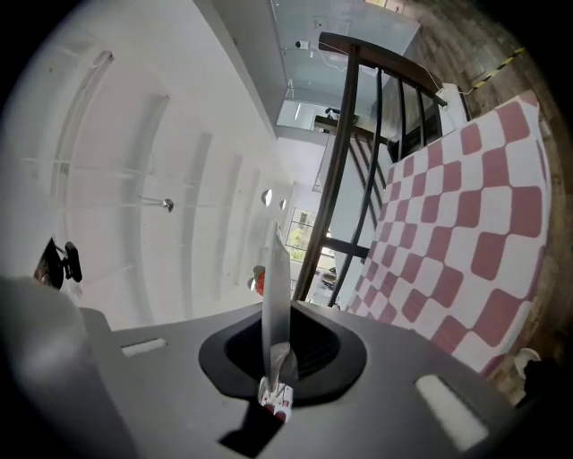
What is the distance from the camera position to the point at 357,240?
67.7 centimetres

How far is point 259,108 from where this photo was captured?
1.785 meters

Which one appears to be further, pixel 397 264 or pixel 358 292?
pixel 358 292

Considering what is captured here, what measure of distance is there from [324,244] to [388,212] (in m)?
0.337

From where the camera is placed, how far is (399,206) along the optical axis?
1.417 feet

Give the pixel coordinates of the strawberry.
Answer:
(260, 281)

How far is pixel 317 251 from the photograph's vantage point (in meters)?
0.690

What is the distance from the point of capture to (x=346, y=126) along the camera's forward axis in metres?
0.596

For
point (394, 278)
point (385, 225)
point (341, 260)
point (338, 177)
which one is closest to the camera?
point (394, 278)

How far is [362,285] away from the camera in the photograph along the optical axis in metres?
0.561

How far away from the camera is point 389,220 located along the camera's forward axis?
48.0 cm

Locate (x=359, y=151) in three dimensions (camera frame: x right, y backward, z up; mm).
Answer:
(1202, -1941, 1336)

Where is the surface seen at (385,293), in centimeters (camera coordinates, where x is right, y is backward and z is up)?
(34.3, -39.3, -21.9)

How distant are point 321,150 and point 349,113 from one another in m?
2.863

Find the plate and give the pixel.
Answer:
(277, 286)

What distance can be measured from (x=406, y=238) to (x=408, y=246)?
36 mm

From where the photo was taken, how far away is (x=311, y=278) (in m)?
0.714

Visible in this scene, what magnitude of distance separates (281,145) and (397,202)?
359.7 cm
